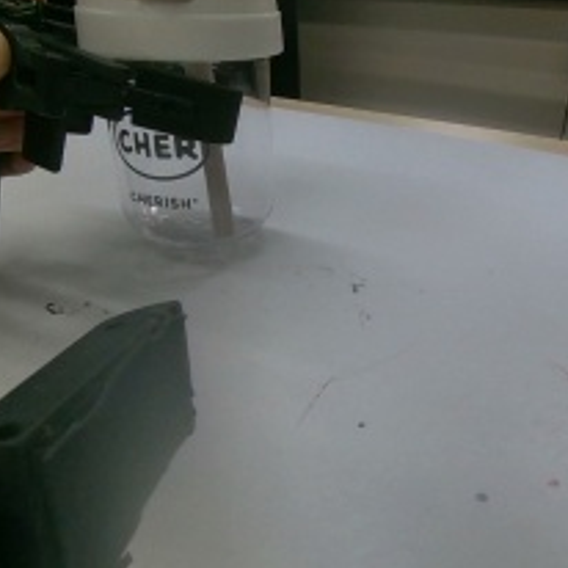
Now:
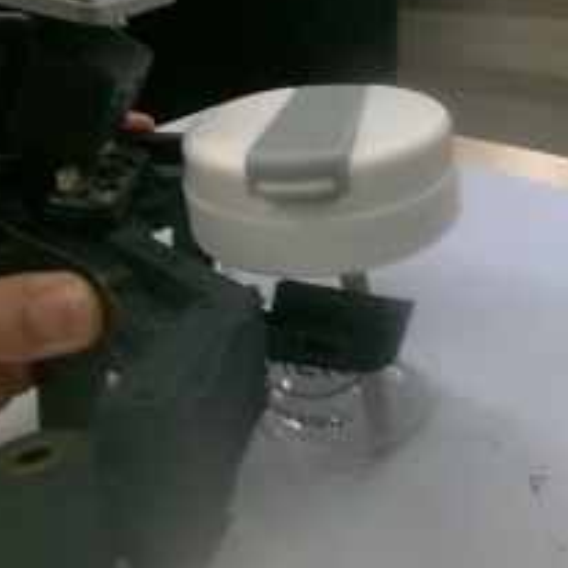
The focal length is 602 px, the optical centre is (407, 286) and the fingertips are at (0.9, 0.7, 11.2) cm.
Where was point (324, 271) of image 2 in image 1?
[176, 58]
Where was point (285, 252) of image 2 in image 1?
[148, 37]
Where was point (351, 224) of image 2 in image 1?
[197, 22]
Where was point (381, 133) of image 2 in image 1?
out of view
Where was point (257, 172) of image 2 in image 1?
out of view
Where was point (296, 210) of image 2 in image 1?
[158, 6]
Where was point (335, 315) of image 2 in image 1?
[184, 88]
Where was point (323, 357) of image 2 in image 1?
[174, 115]
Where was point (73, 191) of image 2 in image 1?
out of view
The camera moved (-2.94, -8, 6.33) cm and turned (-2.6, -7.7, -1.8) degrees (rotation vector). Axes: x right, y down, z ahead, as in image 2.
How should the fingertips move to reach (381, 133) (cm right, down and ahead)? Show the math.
Same point in image 1: out of view, so can't triangulate
Estimated depth ≈ 16.0 cm
Right of the camera = (x - centre x) · depth / focal length = (381 - 407) · 16.0 / 602 = -0.7 cm
Down from the camera = (y - centre y) · depth / focal length = (133 - 286) · 16.0 / 602 = -4.1 cm
Offset = (right, down, depth) - fingertips = (-0.7, -4.1, 16.0) - (0.9, 0.7, 11.2) = (-1.6, -4.8, 4.8) cm
Between the fingers? no
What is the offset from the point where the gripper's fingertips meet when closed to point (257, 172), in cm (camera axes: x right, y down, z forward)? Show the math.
Same point in image 1: out of view, so can't triangulate
Estimated depth ≈ 14.5 cm
Right of the camera = (x - centre x) · depth / focal length = (257 - 407) · 14.5 / 602 = -3.6 cm
Down from the camera = (y - centre y) · depth / focal length = (172 - 286) · 14.5 / 602 = -2.7 cm
Offset = (right, down, depth) - fingertips = (-3.6, -2.7, 14.5) - (0.9, 0.7, 11.2) = (-4.5, -3.4, 3.3) cm
Between the fingers? no
